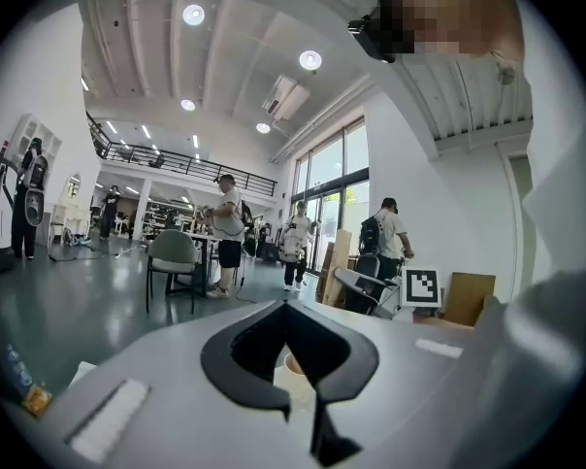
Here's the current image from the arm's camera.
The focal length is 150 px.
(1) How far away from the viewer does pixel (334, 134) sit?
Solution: approximately 4.21 m
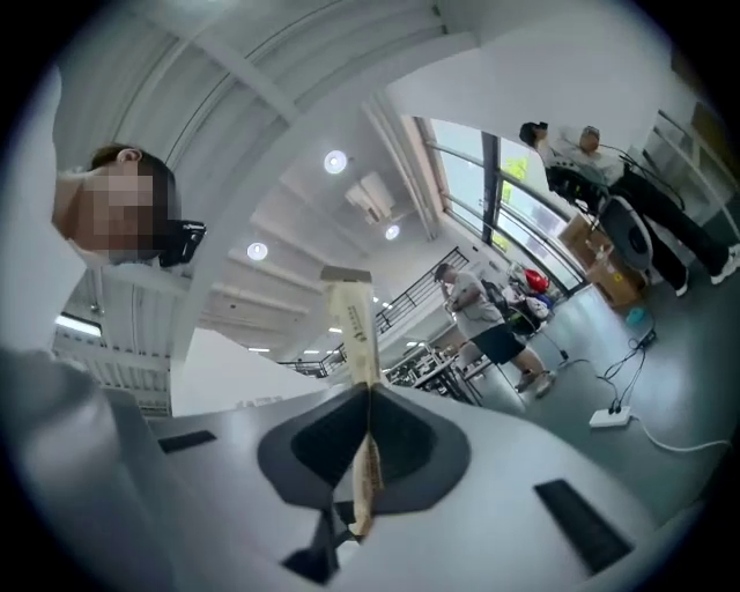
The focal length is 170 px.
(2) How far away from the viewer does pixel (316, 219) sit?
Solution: approximately 5.16 m
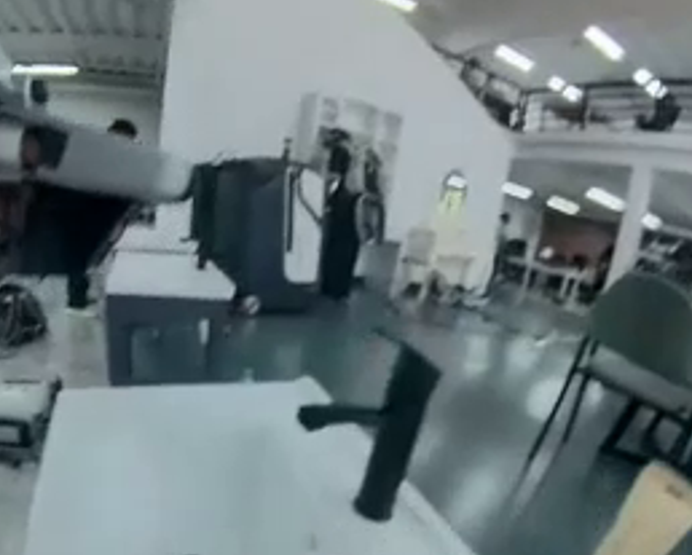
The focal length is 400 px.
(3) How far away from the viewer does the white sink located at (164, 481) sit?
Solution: approximately 0.37 m
